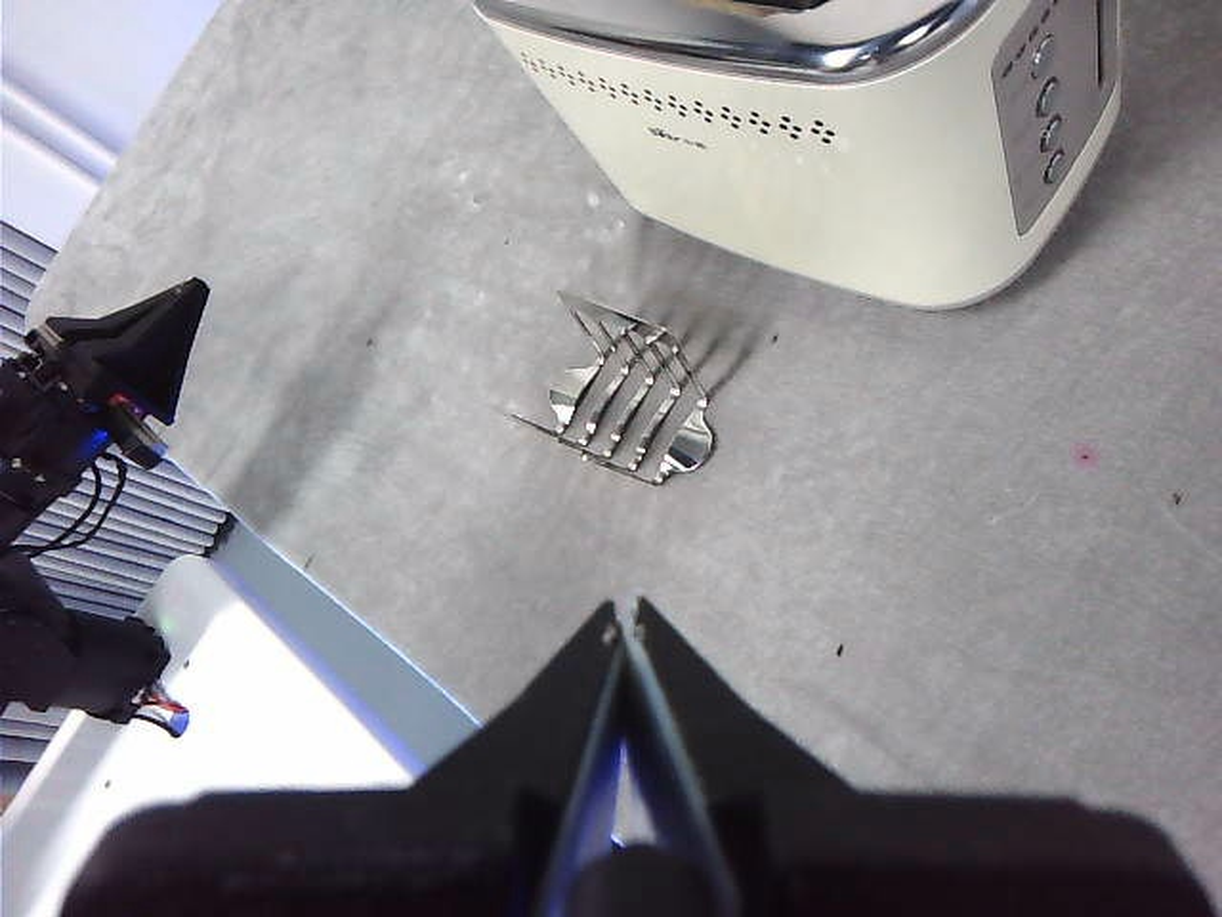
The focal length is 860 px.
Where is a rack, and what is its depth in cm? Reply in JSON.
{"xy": [629, 392], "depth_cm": 48.4}
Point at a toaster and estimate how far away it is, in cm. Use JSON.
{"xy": [841, 134], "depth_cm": 30.3}
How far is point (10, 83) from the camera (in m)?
1.116
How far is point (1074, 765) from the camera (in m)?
0.331
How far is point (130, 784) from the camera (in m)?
0.568
